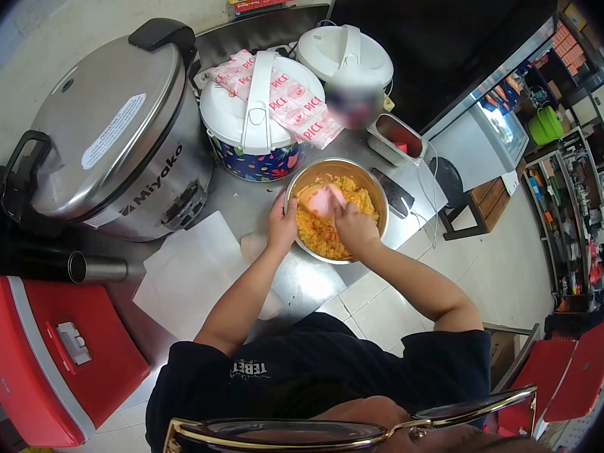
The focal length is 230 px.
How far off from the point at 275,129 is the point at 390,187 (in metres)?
0.40

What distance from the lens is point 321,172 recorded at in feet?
1.84

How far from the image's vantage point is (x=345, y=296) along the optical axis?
134.0 centimetres

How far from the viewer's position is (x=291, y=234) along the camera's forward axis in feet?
1.47

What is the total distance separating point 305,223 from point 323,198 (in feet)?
0.27

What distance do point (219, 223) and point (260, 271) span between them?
21.0 cm

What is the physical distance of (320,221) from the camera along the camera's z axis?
22.47 inches

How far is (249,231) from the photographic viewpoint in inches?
21.71

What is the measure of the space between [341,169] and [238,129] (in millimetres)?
274

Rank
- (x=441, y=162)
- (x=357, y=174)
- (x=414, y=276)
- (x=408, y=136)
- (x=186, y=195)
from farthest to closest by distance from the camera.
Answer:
(x=441, y=162), (x=408, y=136), (x=357, y=174), (x=186, y=195), (x=414, y=276)

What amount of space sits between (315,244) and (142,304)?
476 millimetres

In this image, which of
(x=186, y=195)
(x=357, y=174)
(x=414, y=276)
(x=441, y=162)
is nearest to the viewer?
(x=414, y=276)

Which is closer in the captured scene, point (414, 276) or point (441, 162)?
point (414, 276)

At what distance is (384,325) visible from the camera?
1.34 m

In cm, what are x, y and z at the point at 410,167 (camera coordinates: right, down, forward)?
(34.6, -18.7, 66.8)

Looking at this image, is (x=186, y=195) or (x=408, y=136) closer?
(x=186, y=195)

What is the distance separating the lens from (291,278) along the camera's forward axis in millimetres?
560

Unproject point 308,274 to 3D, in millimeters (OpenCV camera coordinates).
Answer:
(17, 119, 565)

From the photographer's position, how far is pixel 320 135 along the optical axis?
14.28 inches

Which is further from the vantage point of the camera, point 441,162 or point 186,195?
point 441,162

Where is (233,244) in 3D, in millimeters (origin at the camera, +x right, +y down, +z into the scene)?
(-164, 44, 541)

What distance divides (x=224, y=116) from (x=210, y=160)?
15.9cm

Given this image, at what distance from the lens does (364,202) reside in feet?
1.79
